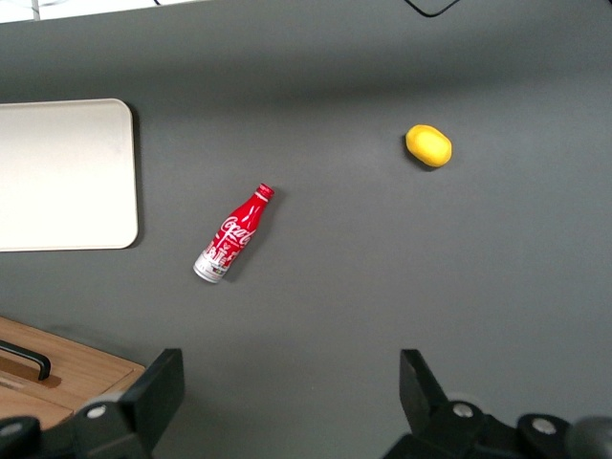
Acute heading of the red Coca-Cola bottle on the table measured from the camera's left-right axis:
53°
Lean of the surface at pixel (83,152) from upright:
90°
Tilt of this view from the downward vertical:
4°
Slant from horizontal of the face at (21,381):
89°
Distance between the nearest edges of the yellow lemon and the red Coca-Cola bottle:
9.5 inches
